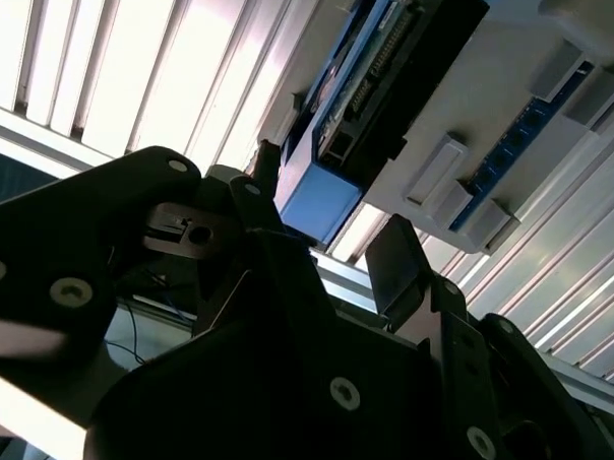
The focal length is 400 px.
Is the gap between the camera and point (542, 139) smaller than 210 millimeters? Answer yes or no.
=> No.
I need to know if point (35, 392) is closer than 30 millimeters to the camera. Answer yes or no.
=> No.
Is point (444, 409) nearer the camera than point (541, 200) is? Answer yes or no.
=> Yes.
